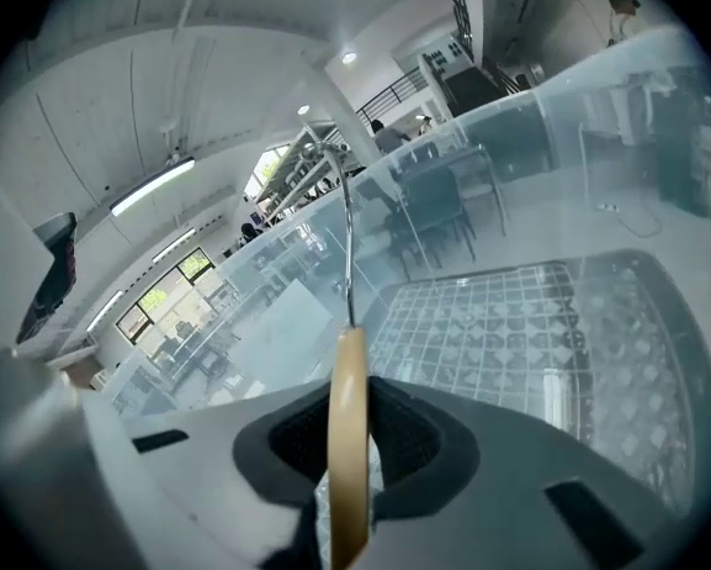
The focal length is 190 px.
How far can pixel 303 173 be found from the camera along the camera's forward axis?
7.245 feet

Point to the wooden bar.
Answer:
(349, 450)

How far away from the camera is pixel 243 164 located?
315.0 cm

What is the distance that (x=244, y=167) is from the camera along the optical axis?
324.8cm

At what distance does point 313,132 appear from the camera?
1672 millimetres

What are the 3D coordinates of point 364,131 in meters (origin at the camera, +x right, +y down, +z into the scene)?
(0.094, -1.862, 1.890)

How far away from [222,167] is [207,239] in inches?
115.94

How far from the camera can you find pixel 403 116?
5078 mm

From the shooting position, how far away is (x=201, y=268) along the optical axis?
4817mm

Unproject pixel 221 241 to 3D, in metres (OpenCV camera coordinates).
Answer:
(-4.178, -1.369, 5.030)

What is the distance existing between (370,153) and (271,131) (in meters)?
2.025

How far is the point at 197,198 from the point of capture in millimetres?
3020

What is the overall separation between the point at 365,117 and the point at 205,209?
21.928 feet

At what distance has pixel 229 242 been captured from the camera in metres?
5.208
